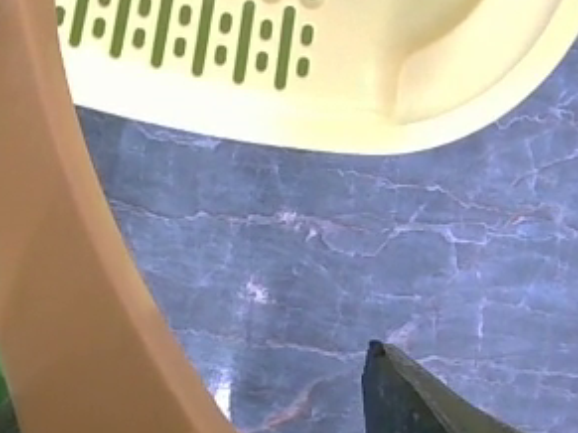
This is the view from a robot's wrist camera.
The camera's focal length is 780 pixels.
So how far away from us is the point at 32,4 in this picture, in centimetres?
9.3 centimetres.

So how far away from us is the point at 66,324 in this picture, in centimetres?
9.0 centimetres.

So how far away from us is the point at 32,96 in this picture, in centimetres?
9.1 centimetres.

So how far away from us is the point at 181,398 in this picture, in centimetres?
8.9 centimetres.

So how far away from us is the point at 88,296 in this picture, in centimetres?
8.9 centimetres.

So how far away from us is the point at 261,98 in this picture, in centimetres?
25.1 centimetres.

